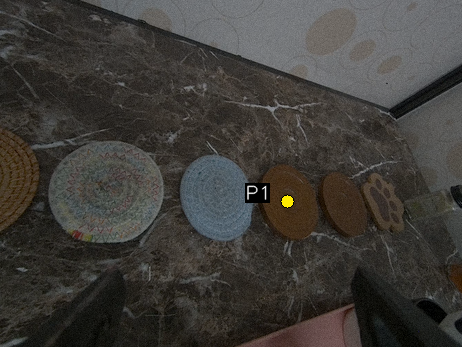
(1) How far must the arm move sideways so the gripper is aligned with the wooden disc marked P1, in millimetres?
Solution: Maybe 77 millimetres right.
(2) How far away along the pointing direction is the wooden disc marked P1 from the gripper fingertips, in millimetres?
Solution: Roughly 224 millimetres ahead of the tips.
